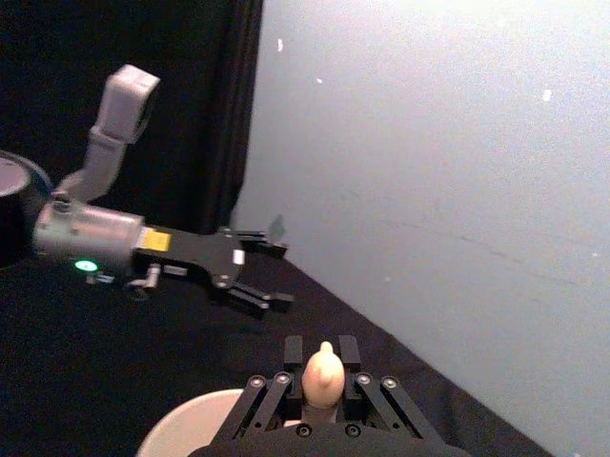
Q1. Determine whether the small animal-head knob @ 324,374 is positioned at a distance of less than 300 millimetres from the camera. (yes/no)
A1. Yes.

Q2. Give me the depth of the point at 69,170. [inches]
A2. Approx. 32.6 inches.

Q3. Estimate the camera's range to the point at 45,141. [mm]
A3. Approx. 785 millimetres.

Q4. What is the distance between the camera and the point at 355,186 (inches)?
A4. Approx. 25.6 inches.

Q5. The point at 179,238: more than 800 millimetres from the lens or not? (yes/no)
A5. No.

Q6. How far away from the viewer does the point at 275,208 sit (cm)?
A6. Approx. 85.9 centimetres.

